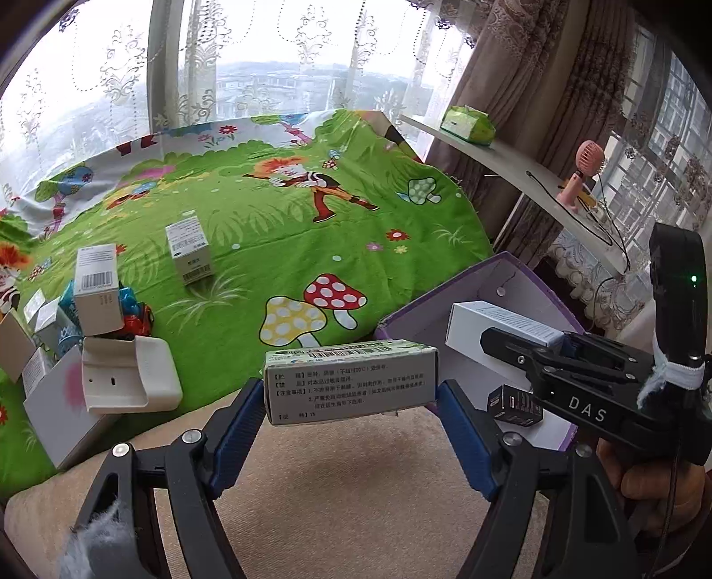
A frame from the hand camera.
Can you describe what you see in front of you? A black gripper holds a small printed box above a beige surface, with more boxes on a green cartoon-print cloth to the left, a purple-rimmed bin and a second gripper device to the right, and curtained windows behind.
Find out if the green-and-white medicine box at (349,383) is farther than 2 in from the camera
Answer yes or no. yes
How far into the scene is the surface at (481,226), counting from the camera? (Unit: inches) 16.4
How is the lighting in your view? Bright daylight comes through the windows at the back, leaving them washed out while the objects in front stay clearly visible.
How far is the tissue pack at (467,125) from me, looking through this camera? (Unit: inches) 20.4
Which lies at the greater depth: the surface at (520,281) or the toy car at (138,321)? surface at (520,281)
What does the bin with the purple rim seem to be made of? Plastic, by the look of it
